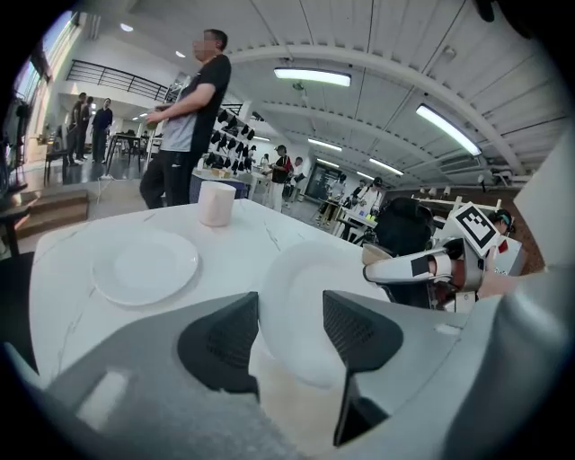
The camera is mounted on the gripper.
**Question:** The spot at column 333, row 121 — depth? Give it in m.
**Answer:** 2.805 m

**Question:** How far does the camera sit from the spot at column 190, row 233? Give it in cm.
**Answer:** 24.2 cm

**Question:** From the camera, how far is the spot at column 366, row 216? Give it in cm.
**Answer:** 209.3 cm

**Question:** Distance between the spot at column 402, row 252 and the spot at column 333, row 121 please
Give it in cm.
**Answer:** 337.0 cm

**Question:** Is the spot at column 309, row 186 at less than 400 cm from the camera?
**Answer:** No

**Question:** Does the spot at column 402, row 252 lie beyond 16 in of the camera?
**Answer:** Yes

